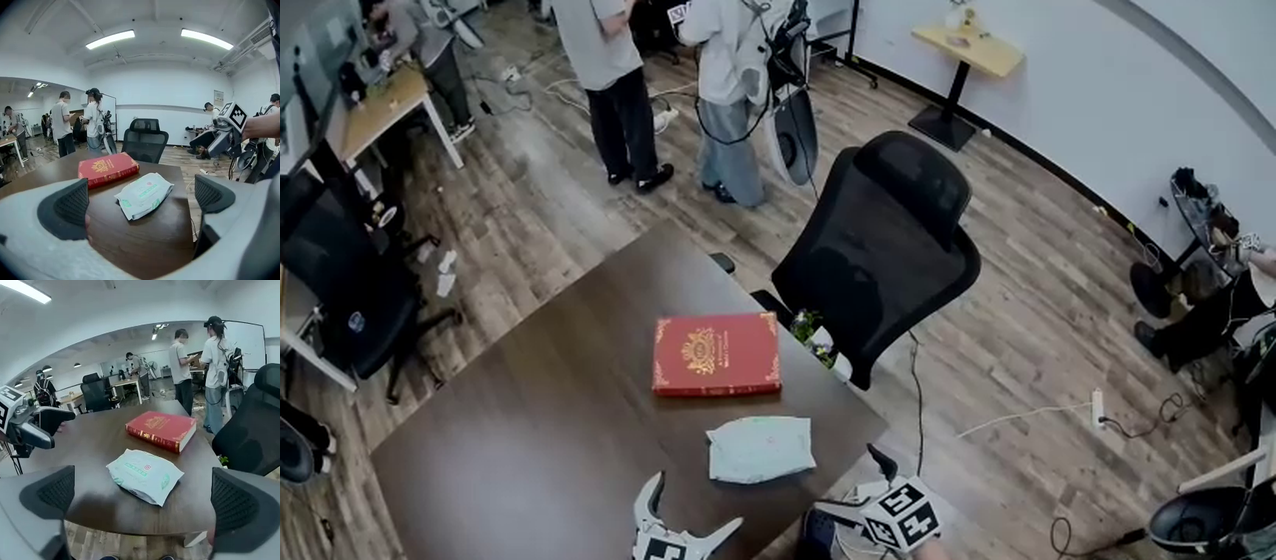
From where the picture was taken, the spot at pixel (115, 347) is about 13.3 ft away.
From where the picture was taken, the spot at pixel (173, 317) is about 7.2 ft away.
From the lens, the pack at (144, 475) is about 0.9 ft away.
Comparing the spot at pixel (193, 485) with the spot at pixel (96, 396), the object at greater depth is the spot at pixel (96, 396).
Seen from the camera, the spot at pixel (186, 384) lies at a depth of 5.5 ft.
